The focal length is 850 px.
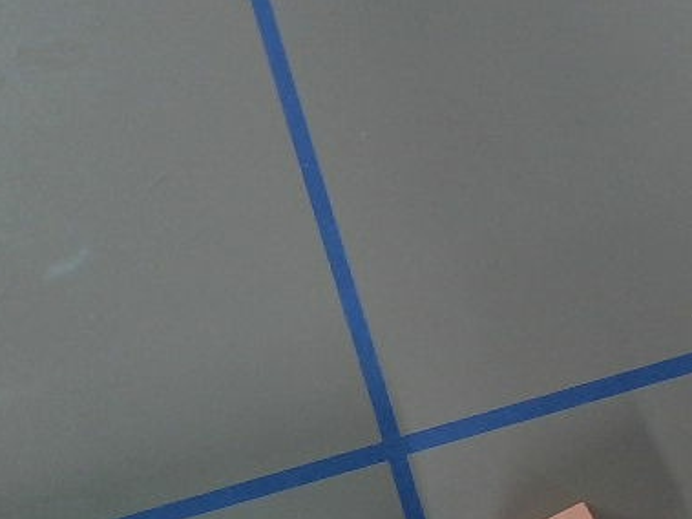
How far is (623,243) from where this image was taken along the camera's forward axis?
435 millimetres

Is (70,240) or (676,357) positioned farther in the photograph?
(70,240)

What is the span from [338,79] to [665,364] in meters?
0.231

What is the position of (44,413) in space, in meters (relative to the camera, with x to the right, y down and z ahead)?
(-0.163, 0.084, 0.476)

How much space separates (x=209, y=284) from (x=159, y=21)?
5.78 inches

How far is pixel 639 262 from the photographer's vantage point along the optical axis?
0.433 m

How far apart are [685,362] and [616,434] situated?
0.052m

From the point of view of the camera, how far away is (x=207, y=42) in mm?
476

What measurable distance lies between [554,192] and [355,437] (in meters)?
0.168

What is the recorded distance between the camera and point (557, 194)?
44.2 centimetres

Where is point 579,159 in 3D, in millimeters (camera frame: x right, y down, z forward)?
(124, -53, 441)

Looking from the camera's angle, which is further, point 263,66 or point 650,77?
point 263,66

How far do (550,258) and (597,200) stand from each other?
40 mm

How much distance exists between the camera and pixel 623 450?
1.403 feet

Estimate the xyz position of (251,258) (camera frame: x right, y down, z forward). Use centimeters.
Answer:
(-5.1, 0.0, 46.5)

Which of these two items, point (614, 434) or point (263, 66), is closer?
point (614, 434)

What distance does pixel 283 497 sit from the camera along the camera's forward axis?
0.453 metres

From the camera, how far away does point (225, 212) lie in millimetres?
468

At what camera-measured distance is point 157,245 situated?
0.473 m

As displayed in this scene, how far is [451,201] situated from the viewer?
1.478 ft

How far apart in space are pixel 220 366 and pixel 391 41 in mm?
198
